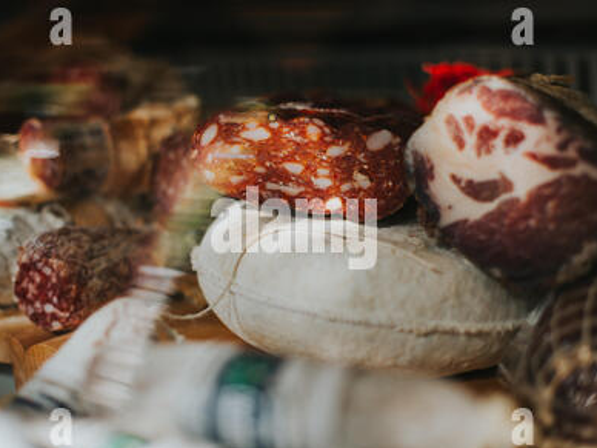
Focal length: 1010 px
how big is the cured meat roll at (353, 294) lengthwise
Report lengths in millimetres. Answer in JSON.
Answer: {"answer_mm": 190}
